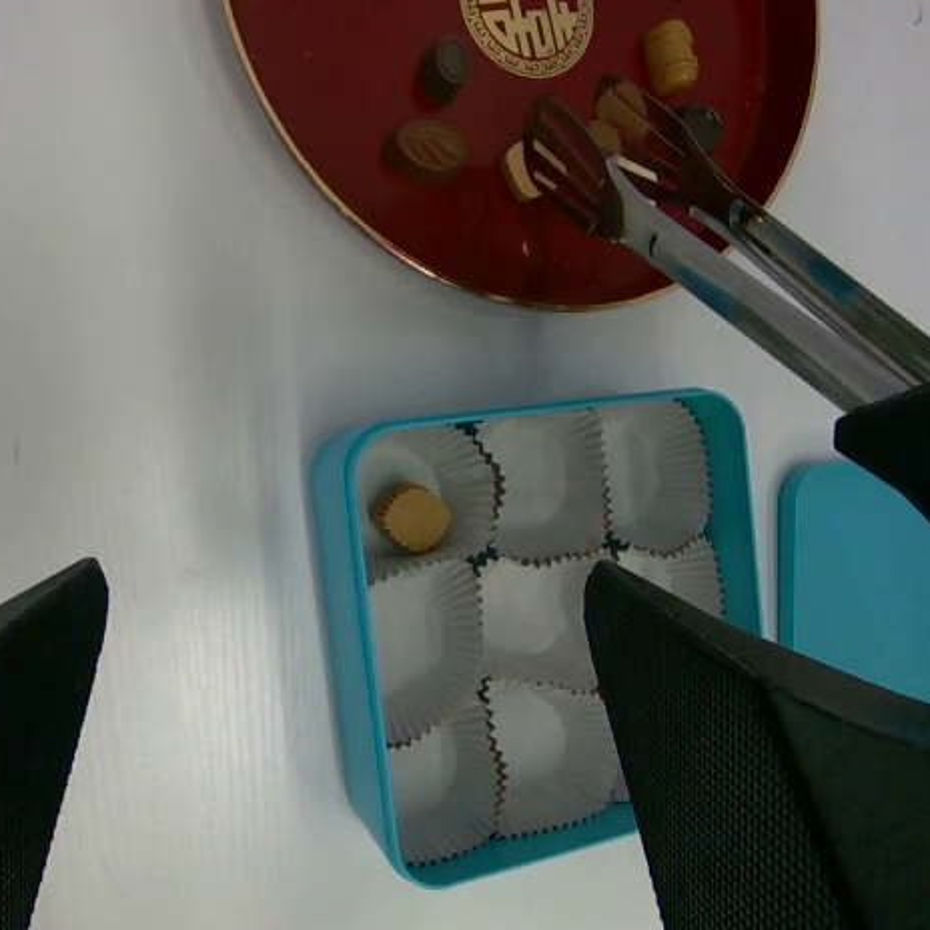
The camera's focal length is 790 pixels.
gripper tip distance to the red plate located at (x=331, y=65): 27.4 cm
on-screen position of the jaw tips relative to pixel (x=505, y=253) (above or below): below
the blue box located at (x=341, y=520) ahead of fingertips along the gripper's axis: 10.2 cm
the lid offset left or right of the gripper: 29.2 cm to the right
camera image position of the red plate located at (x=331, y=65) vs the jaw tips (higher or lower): higher
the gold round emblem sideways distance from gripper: 8.8 cm to the right
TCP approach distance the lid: 14.4 cm
